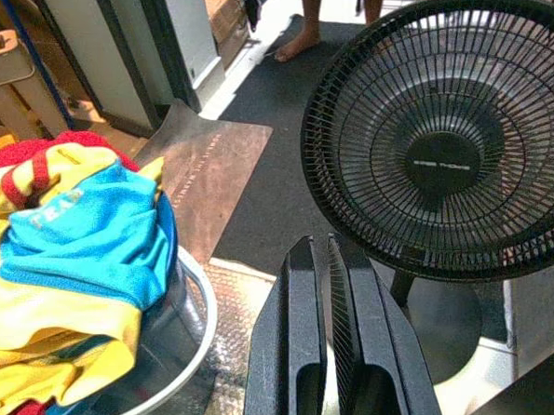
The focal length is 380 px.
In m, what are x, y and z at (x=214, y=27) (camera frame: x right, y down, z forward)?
(-0.215, -0.623, 1.294)

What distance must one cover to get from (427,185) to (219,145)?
32.28 inches

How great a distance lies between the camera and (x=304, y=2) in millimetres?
1352

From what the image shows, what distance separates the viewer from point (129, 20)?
1004 millimetres

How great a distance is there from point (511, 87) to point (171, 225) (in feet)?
1.166

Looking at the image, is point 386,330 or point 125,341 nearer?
point 386,330

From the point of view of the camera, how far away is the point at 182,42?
112.8cm

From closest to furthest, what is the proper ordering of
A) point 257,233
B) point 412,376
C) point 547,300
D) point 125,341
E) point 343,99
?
point 412,376
point 125,341
point 343,99
point 547,300
point 257,233

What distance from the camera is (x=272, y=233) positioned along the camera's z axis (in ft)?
3.099

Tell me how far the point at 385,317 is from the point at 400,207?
1.379ft

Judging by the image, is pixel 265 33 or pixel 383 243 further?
pixel 265 33

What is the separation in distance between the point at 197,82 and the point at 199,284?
35.80 inches

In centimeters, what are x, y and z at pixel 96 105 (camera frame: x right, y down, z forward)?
(-59.2, -33.5, 123.9)

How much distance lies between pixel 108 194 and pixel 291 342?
296 mm

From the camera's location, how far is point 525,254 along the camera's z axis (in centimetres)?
43.8

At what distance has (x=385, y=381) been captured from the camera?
0.070 metres

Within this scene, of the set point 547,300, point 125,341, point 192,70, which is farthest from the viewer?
point 192,70

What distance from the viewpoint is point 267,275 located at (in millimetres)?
866

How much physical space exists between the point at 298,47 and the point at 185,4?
468mm

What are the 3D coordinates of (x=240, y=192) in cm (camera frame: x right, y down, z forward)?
(-9.9, -4.2, 103.7)

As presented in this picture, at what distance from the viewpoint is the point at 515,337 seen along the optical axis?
742mm

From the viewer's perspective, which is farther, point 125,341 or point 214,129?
point 214,129

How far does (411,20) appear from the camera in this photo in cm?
36.2
